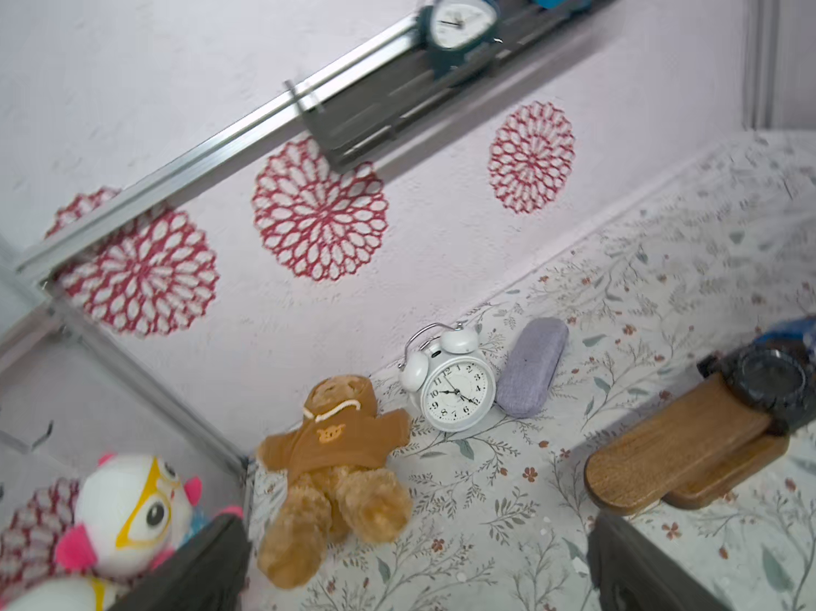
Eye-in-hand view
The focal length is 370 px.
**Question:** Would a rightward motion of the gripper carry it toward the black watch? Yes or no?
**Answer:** Yes.

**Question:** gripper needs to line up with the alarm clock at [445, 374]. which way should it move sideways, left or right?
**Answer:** Right.

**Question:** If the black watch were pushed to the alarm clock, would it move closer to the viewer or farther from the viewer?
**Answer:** Farther.

